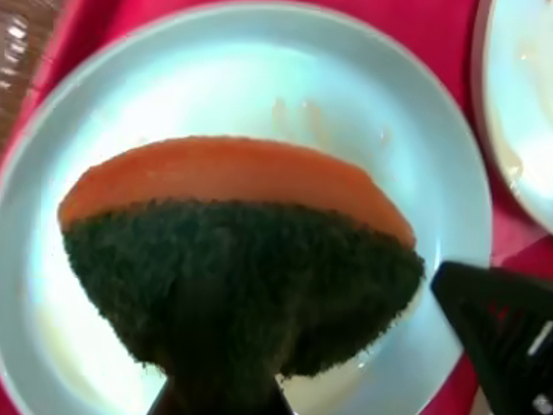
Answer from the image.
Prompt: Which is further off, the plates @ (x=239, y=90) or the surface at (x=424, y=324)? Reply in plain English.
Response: Between the plates @ (x=239, y=90) and the surface at (x=424, y=324), the more distant from the lens is the surface at (x=424, y=324).

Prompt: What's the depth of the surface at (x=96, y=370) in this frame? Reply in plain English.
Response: The surface at (x=96, y=370) is at a depth of 18.4cm.

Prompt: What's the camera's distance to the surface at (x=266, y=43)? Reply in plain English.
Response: Measured from the camera, the surface at (x=266, y=43) is 17.7cm away.

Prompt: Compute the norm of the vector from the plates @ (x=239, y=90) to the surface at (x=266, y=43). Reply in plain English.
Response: The segment joining the plates @ (x=239, y=90) and the surface at (x=266, y=43) has a length of 1.9cm.

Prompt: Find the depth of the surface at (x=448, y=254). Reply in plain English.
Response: The surface at (x=448, y=254) appears at a camera distance of 21.8cm.

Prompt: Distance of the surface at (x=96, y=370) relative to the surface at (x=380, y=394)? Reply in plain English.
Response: The surface at (x=380, y=394) and the surface at (x=96, y=370) sit about 12.5cm from each other.

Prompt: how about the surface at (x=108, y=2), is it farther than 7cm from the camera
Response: yes

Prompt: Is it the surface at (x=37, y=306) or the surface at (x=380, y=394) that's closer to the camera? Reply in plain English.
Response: Of the surface at (x=37, y=306) and the surface at (x=380, y=394), the shallower in depth is the surface at (x=37, y=306).

